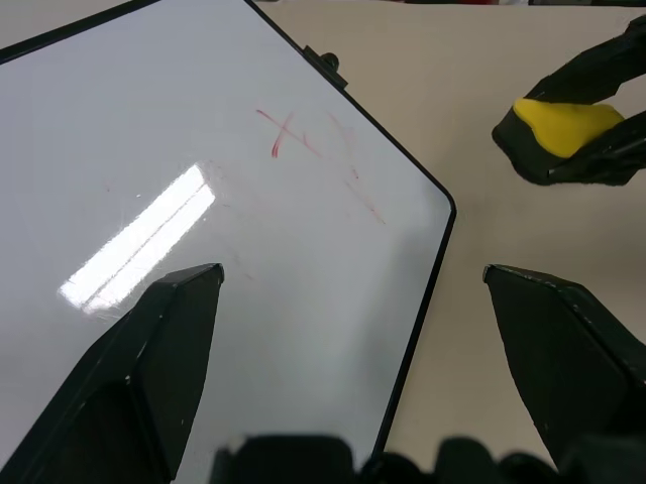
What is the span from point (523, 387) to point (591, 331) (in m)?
0.026

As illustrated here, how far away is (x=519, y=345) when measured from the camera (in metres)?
0.087

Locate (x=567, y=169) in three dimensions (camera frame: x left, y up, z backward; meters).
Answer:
(-0.106, 0.032, -0.170)

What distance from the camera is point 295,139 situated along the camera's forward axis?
0.220 metres

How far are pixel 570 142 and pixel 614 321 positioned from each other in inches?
5.34

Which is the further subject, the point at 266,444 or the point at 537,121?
the point at 537,121

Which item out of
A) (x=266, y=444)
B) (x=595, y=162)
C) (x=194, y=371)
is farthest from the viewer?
(x=595, y=162)

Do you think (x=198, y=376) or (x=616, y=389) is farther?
(x=198, y=376)

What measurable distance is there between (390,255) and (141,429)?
188 millimetres

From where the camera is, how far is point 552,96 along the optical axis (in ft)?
0.610

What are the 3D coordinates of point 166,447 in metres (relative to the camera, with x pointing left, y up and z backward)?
(0.026, -0.034, -0.067)

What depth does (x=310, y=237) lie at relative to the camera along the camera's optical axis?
0.670 feet

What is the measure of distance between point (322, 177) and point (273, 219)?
45mm

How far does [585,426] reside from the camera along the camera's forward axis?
6.7 centimetres

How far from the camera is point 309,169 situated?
21.9 centimetres

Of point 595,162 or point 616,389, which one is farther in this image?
point 595,162

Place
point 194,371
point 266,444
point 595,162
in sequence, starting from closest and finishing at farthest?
point 266,444 < point 194,371 < point 595,162

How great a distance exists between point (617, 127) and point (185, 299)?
0.178 meters

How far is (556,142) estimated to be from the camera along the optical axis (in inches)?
6.79

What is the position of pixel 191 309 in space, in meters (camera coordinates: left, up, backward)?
(0.026, -0.013, -0.081)

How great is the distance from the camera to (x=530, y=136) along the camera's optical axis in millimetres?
177

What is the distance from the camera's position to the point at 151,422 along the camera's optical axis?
0.207ft
